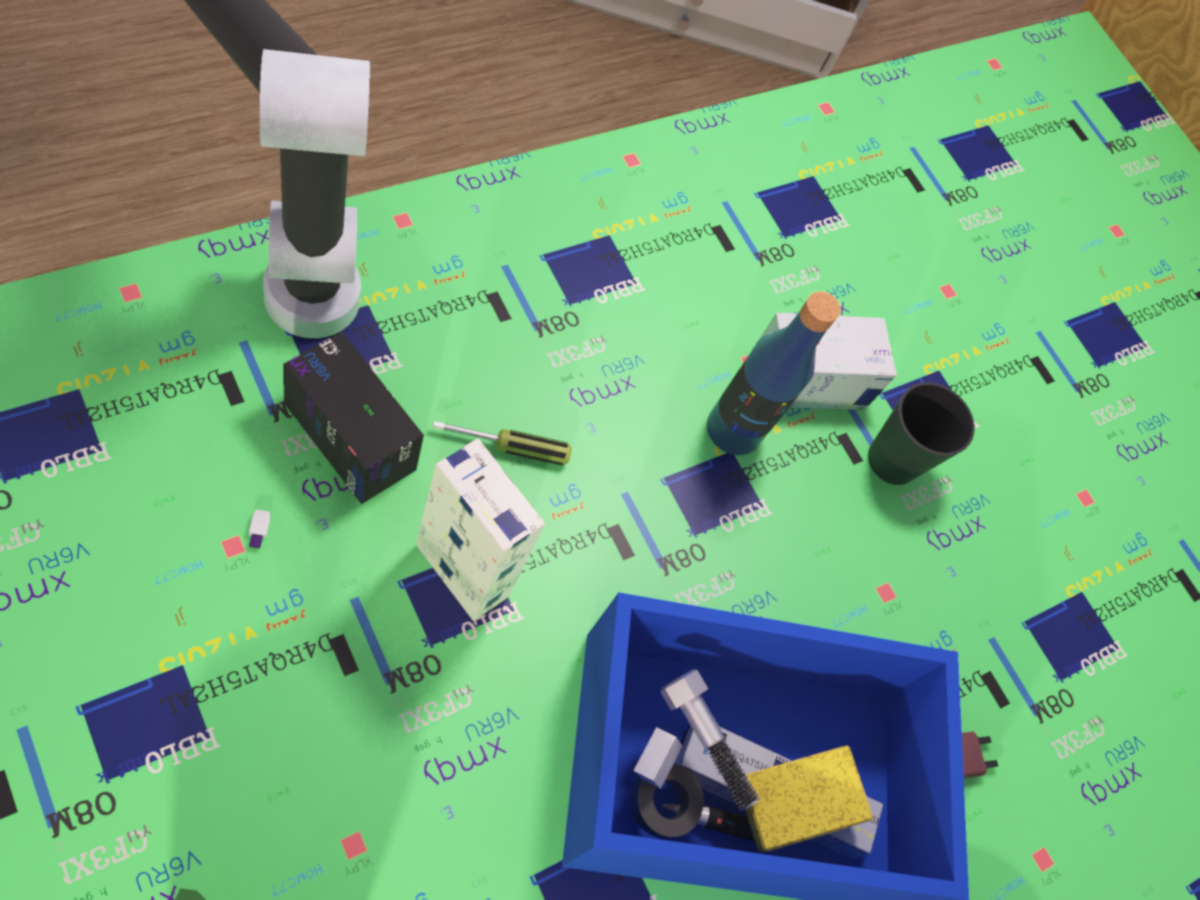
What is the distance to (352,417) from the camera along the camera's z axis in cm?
101.6

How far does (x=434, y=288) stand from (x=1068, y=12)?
2.127 m

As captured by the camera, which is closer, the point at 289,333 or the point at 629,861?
the point at 629,861

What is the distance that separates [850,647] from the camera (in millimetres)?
983

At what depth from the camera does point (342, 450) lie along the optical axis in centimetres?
102.0

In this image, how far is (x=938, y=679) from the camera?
1001 mm

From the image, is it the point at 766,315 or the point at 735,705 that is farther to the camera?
the point at 766,315

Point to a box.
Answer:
(477, 528)

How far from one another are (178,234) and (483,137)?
22.52 inches

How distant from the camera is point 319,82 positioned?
2.729 ft

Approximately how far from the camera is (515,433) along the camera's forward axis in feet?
3.629

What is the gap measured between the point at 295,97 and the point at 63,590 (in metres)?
0.455

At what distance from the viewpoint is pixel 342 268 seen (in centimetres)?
104.4

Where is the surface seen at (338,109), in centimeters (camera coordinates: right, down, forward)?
(-18.6, -24.3, 83.6)

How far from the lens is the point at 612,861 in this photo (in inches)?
36.00

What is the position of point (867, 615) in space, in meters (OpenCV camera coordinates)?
(0.258, 0.160, 1.132)

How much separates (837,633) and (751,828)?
17.6cm

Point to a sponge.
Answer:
(806, 799)

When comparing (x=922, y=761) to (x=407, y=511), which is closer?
(x=922, y=761)
